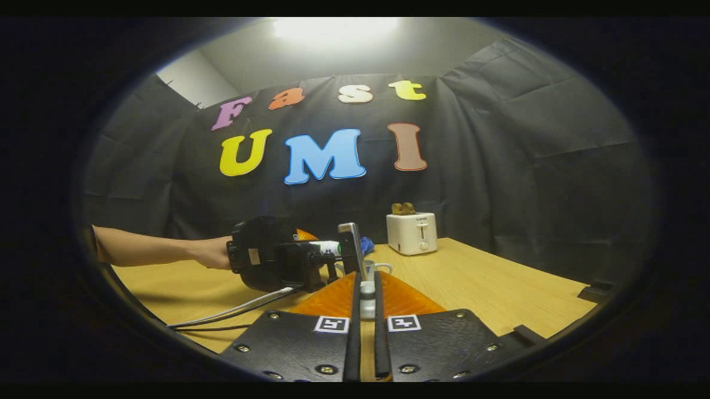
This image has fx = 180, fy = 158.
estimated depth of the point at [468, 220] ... 27 in
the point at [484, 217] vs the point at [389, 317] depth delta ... 23 in
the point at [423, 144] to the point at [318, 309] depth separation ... 27 in
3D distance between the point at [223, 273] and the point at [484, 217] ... 41 in
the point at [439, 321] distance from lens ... 2 in
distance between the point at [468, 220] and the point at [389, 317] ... 31 in
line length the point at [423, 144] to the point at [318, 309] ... 33 in
